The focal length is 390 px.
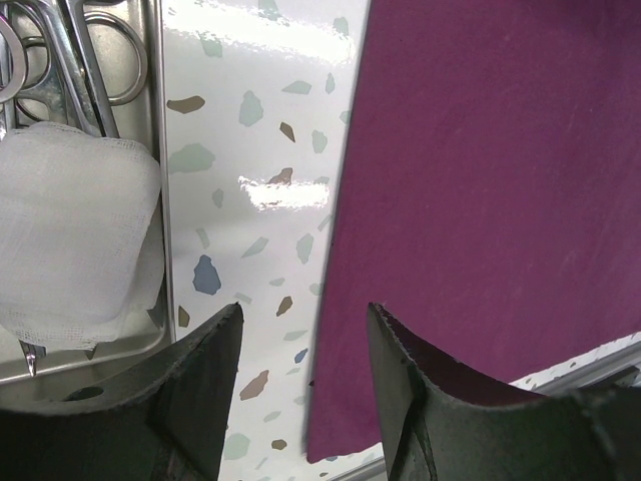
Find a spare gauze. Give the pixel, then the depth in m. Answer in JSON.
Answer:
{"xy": [70, 241], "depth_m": 0.129}

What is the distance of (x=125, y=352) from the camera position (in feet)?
0.583

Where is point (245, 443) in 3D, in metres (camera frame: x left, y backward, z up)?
(0.051, -0.244, -0.125)

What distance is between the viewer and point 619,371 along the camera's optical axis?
1.929 feet

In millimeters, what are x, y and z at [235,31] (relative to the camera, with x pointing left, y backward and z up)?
(35, -150, 82)

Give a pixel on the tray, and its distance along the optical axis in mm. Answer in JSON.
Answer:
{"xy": [158, 149], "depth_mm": 152}

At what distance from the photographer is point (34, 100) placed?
0.125 m

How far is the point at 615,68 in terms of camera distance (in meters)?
0.277

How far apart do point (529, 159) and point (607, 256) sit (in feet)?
0.681

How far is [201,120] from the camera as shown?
15.7cm

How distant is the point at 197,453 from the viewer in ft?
0.301

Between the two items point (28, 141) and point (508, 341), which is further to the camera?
point (508, 341)

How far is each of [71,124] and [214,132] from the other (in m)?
0.051

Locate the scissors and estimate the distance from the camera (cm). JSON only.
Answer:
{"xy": [95, 60], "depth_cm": 12.4}

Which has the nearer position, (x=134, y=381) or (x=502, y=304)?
(x=134, y=381)

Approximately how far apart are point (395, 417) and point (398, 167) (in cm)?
14.7

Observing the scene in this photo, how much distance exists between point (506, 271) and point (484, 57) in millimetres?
168

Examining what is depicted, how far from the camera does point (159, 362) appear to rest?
0.296ft

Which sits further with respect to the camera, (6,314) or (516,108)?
(516,108)

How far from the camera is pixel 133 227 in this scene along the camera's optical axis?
0.445 ft
